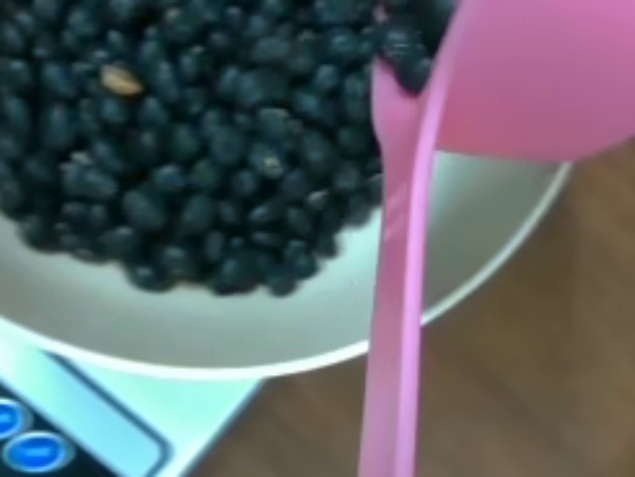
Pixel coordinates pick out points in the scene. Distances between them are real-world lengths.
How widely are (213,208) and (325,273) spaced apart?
0.032 meters

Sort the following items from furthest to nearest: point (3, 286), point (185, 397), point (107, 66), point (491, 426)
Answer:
point (491, 426) > point (185, 397) > point (107, 66) > point (3, 286)

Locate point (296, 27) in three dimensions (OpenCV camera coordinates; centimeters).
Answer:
(-0.5, -5.3, 22.0)

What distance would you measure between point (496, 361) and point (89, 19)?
165 mm

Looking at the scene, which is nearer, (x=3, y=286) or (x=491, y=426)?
(x=3, y=286)

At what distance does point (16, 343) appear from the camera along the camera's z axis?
228 millimetres

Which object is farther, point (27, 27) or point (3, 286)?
point (27, 27)

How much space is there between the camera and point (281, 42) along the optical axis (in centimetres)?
21.3

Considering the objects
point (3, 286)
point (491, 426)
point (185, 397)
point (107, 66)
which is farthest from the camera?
point (491, 426)

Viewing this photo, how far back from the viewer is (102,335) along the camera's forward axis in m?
0.168

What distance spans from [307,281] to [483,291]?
89mm

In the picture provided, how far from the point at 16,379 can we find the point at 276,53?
0.110 meters

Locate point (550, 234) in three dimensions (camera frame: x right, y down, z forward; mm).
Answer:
(81, -1, 289)

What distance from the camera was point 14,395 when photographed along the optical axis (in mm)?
229

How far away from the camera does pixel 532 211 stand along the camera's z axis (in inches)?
6.98

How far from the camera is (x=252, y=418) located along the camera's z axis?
26.3 cm

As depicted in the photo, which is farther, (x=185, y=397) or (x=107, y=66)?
(x=185, y=397)

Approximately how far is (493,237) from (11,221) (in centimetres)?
11.2

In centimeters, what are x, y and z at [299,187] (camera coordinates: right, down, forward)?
(-0.4, -1.2, 21.3)

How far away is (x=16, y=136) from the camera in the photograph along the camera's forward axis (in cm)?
20.5

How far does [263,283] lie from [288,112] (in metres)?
0.043

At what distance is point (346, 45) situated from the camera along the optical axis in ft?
0.719

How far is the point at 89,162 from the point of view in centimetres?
20.8
